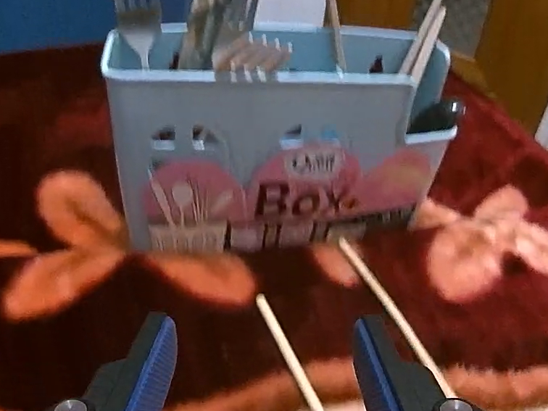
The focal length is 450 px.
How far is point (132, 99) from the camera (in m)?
0.18
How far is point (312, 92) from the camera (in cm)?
19.4
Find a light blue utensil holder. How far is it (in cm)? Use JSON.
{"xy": [304, 155], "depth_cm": 21.6}
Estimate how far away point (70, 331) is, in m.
0.20
